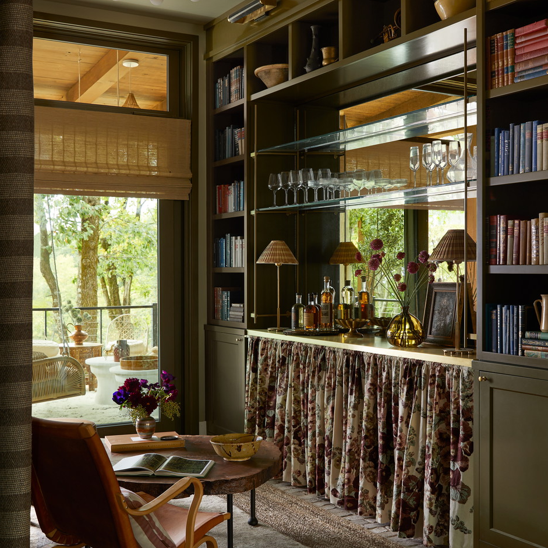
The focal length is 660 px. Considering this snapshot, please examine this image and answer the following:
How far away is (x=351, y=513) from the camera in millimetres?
3575

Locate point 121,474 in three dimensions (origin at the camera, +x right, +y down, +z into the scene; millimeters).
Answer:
(-629, 826, 2723)

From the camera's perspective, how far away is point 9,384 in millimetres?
757

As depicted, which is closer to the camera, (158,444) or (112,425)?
(158,444)

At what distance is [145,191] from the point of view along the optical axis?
16.3 feet

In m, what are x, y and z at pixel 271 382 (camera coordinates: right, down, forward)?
(-0.02, 0.71, 4.32)

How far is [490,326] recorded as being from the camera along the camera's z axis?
2.90 meters

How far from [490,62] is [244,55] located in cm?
226

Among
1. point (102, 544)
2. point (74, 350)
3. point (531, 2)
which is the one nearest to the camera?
point (102, 544)

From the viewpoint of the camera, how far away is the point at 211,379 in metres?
5.08

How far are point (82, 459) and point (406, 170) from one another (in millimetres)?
2512

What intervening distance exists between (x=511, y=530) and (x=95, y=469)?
1.74m

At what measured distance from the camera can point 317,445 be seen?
3.82 meters

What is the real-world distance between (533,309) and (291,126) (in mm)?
2469

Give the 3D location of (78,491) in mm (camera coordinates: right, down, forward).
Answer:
(-657, 729, 2213)

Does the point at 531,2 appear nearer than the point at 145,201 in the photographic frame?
Yes

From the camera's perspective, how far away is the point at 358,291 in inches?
169

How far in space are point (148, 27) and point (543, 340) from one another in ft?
12.2

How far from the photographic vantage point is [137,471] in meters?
2.73

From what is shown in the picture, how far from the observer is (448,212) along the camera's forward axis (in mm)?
3596

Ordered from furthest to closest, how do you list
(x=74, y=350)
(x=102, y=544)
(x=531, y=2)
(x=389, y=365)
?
(x=74, y=350) > (x=389, y=365) > (x=531, y=2) > (x=102, y=544)

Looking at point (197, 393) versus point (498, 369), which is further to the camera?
point (197, 393)

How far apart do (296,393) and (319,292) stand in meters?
0.91
